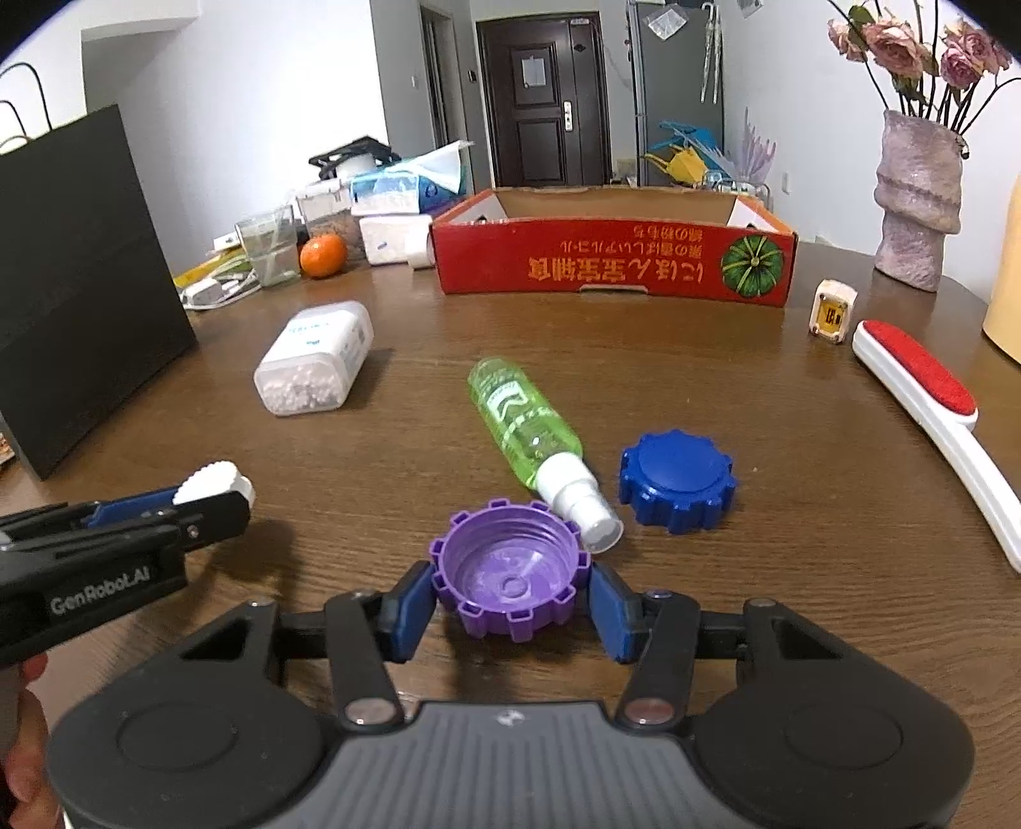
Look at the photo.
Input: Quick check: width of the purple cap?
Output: 1.9 inches
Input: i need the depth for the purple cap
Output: 5.9 inches
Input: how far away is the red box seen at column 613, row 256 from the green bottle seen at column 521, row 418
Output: 9.4 inches
